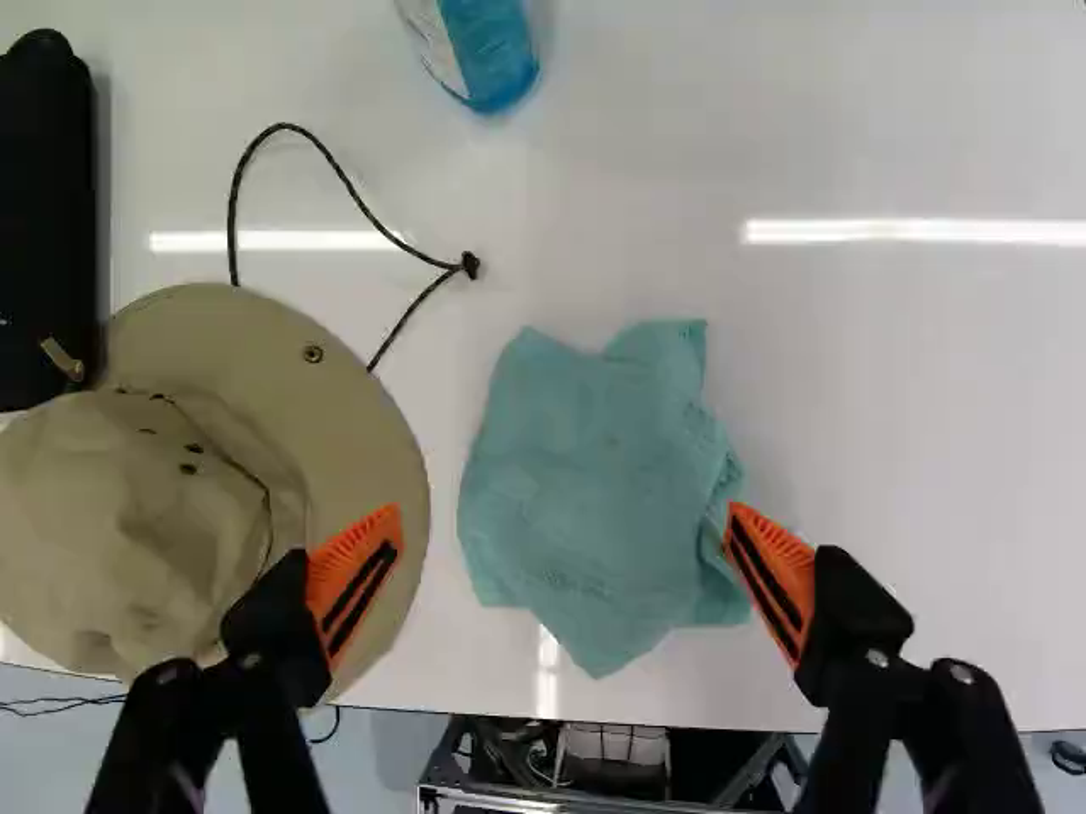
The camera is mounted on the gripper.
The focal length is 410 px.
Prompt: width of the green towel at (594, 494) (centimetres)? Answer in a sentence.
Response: The estimated width of the green towel at (594, 494) is 17.7 cm.

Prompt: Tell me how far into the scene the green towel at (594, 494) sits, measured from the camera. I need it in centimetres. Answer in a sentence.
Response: Looking through the camera, the green towel at (594, 494) is about 23.7 cm away.

